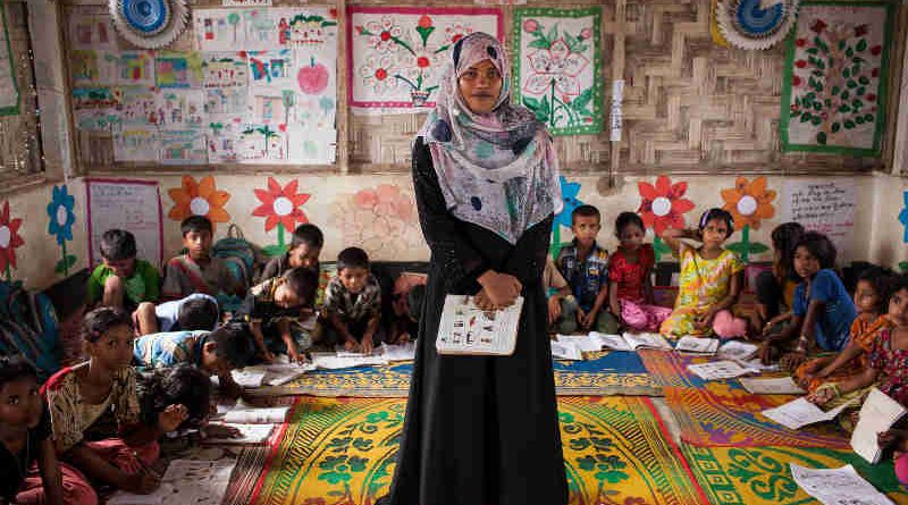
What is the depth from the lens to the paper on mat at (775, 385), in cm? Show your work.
Edge pixels: (741, 385), (798, 385)
Physical size across the view ≈ 30.7 cm
Size in pixels = 798 - 741 = 57 px
Focal length ≈ 810 px
Distance from the camera = focal length · physical size / size in pixels = 810 · 30.7 / 57 = 436.3 cm
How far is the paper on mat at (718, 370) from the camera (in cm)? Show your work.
Edge pixels: (687, 367), (758, 371)
Physical size across the view ≈ 39.9 cm
Size in pixels = √((758 - 687)² + (371 - 367)²) = 71 px
Distance from the camera = focal length · physical size / size in pixels = 810 · 39.9 / 71 = 455.2 cm
